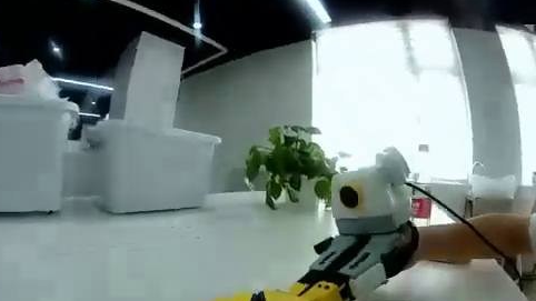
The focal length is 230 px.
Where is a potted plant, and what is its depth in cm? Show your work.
Location: (294, 161)
Opposite edges: (246, 167), (335, 167)
Span in the image = 335 − 246 = 89 px
Physical span ≈ 34.1 cm
Depth = focal length × physical span / span in the image = 230 × 34.1 / 89 = 88.1 cm
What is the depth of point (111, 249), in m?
0.306
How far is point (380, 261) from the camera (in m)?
0.167
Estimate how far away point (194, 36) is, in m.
2.722
